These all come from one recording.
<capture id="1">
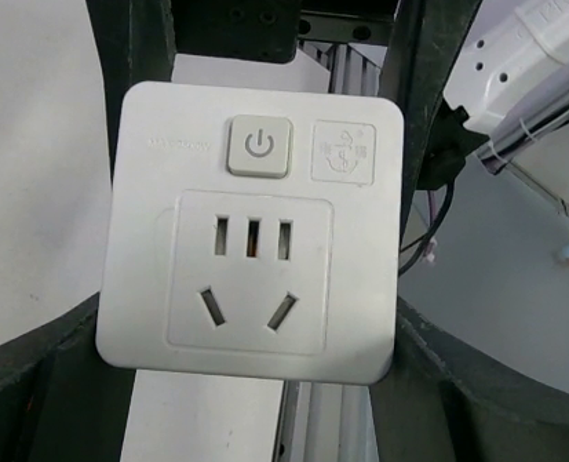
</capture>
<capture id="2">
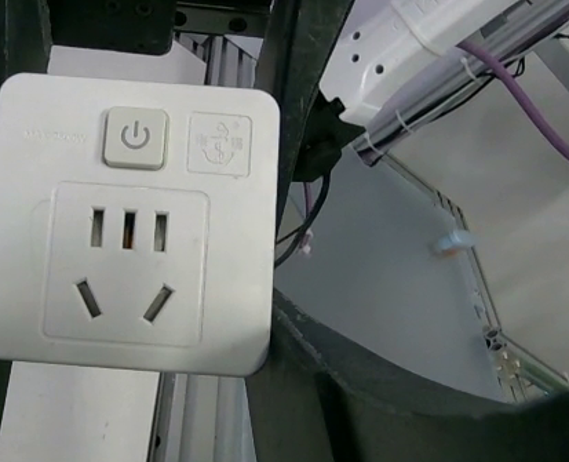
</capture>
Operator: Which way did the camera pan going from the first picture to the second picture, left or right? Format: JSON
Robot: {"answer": "right"}
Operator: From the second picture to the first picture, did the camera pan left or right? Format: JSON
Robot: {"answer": "left"}
